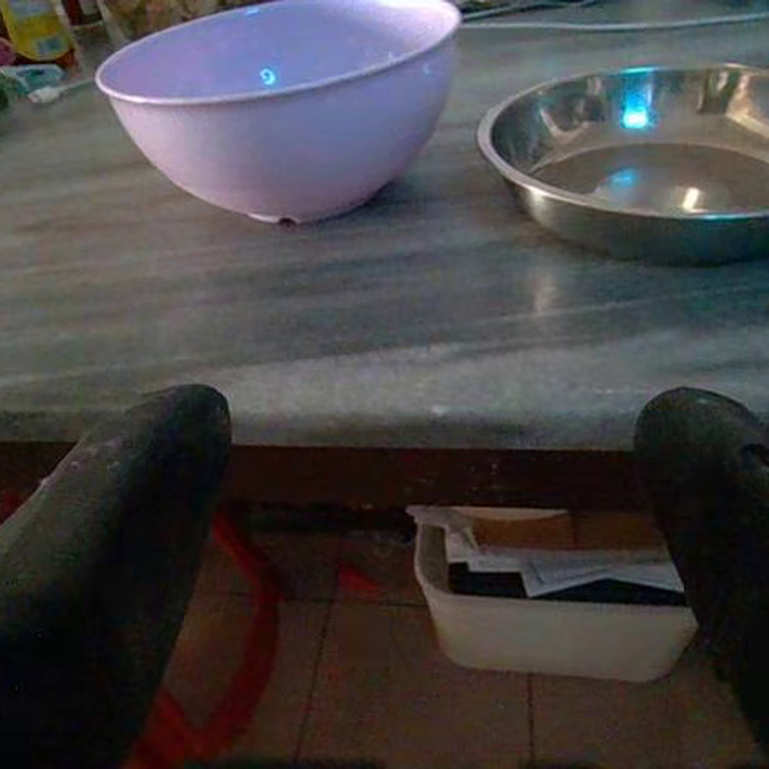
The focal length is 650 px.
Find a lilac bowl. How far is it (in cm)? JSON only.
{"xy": [281, 100], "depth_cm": 20.5}
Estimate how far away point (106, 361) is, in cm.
22.3
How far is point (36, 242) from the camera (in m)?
0.296
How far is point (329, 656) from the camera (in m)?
0.865
